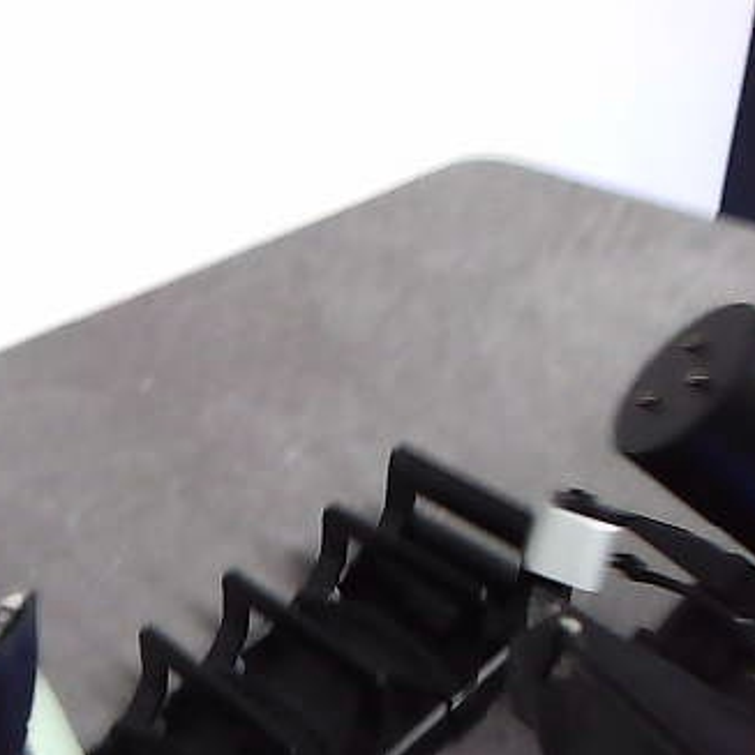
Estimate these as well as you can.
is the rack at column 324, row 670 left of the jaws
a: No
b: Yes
a
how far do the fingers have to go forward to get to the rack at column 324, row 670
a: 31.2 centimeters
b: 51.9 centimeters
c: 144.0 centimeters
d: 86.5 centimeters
a
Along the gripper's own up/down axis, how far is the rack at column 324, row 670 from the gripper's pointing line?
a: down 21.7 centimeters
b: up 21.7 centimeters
a
